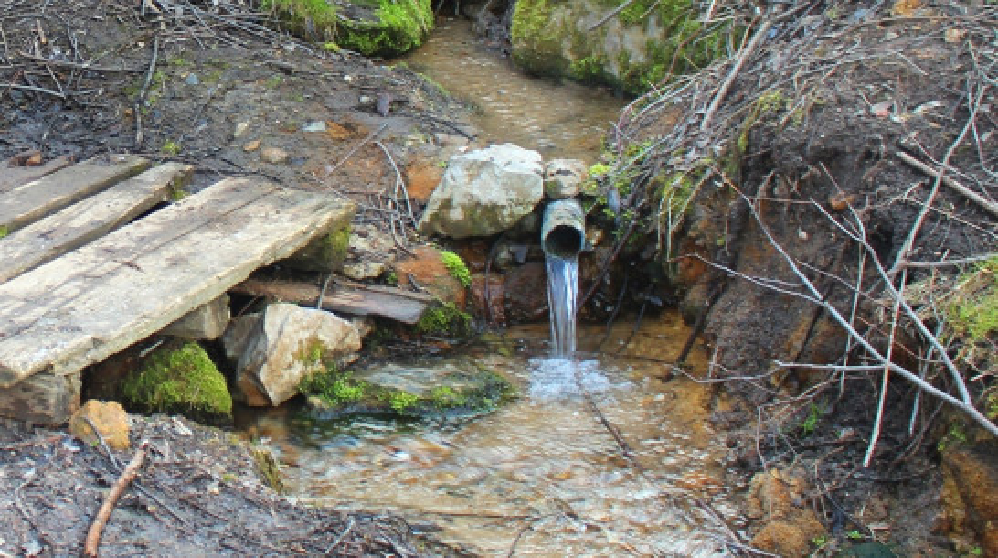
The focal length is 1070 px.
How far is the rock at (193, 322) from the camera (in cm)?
532.4
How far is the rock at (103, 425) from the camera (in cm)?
451.6
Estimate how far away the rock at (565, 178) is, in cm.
667.8
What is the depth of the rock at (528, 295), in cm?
676.6
